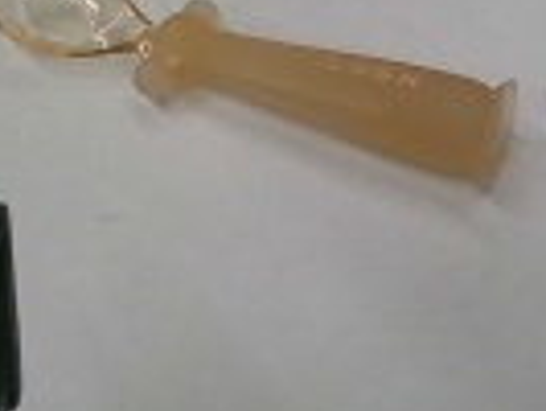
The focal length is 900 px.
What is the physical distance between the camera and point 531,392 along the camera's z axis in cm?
14.1

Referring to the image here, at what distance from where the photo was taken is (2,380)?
0.271 ft

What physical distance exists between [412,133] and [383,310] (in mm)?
36

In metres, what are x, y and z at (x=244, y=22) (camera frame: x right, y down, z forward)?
(-0.006, -0.043, 0.208)

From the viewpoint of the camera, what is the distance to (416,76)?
0.564 feet

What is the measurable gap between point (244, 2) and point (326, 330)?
0.307 ft

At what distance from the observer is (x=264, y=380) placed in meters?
0.149

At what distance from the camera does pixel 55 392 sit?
0.154 m

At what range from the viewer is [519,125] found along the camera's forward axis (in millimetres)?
177

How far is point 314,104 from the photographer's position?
178mm

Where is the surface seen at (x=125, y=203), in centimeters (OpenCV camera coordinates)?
(-2.9, -0.1, 17.9)

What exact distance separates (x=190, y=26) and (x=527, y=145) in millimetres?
77

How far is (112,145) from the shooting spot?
0.189m

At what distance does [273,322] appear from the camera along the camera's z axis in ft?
0.513

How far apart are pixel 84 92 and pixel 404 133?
2.93 inches

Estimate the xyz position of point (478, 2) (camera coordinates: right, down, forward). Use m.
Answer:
(0.048, -0.047, 0.202)

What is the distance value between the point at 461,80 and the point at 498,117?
11 millimetres

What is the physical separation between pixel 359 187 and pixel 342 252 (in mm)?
16
